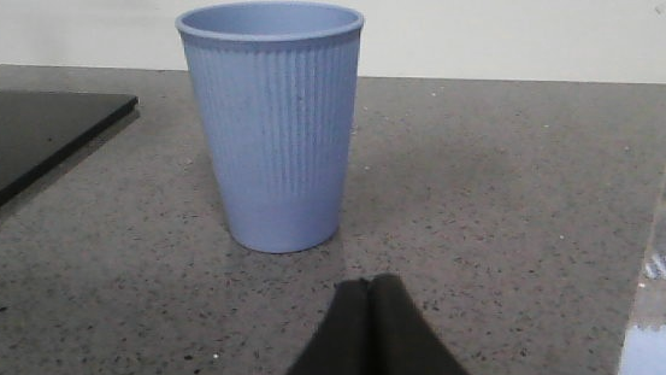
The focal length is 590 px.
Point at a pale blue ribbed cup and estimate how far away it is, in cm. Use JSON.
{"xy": [275, 118], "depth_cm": 24.3}
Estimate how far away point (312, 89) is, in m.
0.243
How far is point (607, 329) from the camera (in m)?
0.235
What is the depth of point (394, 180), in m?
0.359
